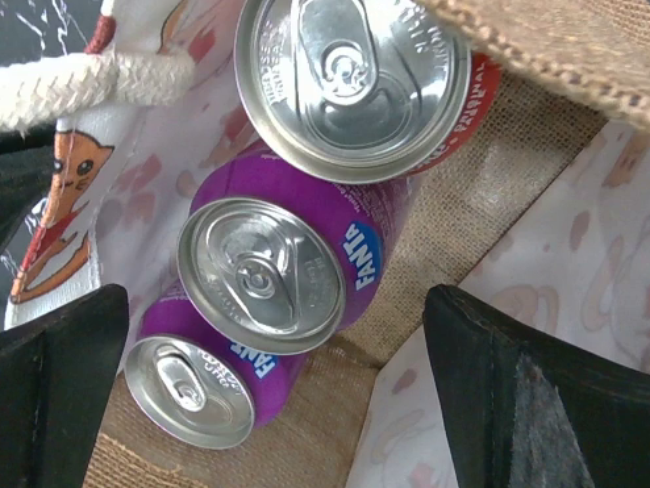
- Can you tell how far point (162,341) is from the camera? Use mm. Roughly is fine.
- about 181 mm
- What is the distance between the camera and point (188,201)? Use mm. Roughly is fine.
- about 188 mm
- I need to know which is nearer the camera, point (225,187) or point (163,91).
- point (163,91)
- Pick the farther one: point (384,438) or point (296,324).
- point (384,438)
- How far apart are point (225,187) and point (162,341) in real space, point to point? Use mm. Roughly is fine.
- about 68 mm
